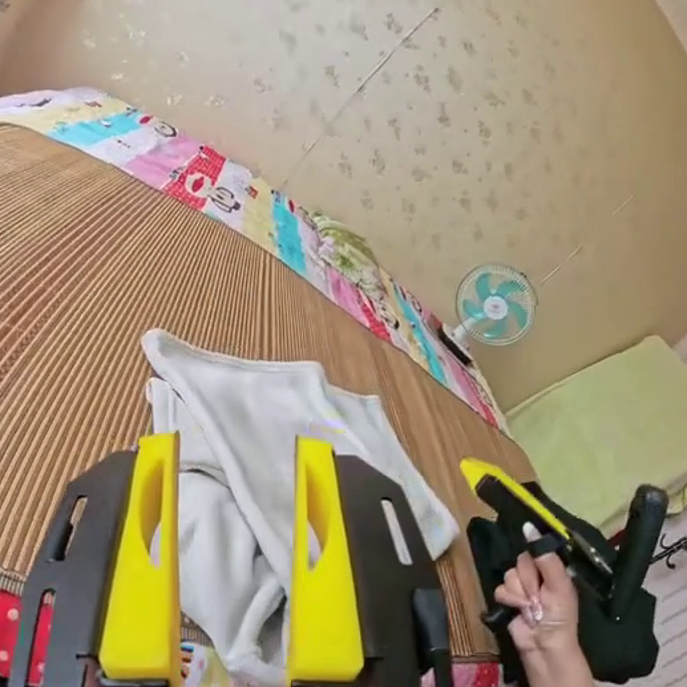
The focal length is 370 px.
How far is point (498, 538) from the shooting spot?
53.7 cm

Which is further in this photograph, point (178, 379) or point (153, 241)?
point (153, 241)

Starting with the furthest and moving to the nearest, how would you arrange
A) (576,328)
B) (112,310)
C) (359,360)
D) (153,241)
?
(576,328) > (359,360) > (153,241) > (112,310)

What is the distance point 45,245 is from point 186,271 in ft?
0.697

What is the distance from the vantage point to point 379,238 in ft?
5.240

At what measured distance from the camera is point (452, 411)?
1.035m

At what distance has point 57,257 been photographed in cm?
36.7

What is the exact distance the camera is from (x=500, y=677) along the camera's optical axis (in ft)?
1.355

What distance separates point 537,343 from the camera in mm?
1962

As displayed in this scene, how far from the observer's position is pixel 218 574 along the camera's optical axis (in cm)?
21.8

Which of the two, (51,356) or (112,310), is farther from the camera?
(112,310)

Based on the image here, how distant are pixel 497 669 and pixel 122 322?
708mm

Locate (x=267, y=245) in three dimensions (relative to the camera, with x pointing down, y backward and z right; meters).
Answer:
(-0.239, -0.892, -0.170)

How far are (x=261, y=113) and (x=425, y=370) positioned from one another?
1.063 metres

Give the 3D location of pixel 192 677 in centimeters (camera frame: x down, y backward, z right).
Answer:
(21.3, -16.3, -8.9)

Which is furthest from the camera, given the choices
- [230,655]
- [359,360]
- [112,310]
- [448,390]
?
[448,390]

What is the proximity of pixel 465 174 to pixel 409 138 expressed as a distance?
0.263 m

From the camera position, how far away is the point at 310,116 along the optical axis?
4.287 ft

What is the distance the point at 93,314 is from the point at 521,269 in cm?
179.2

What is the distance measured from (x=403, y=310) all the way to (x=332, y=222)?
16.38 inches

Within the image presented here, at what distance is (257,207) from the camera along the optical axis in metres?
1.087

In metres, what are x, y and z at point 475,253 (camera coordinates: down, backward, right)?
(-0.412, -1.669, 0.586)

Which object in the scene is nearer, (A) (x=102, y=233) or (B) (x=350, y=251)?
(A) (x=102, y=233)
